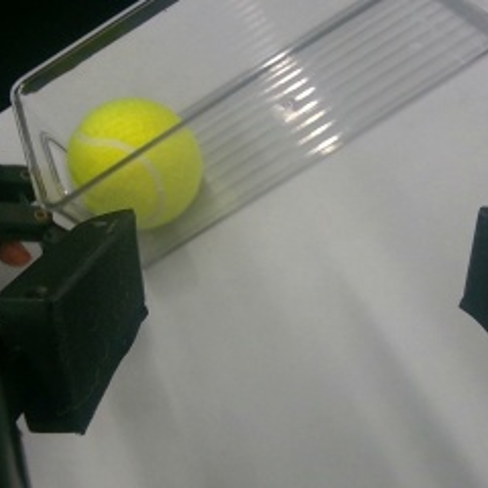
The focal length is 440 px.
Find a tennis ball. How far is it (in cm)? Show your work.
Location: (149, 186)
Opposite edges: (106, 104), (165, 223)
Apparent size = √((165 - 106)² + (223 - 104)²) = 133 px
Physical size ≈ 6.5 cm
Distance = focal length · physical size / apparent size = 440 · 6.5 / 133 = 21.5 cm
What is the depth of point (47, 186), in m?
0.201
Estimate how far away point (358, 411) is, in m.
0.185
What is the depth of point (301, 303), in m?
0.214
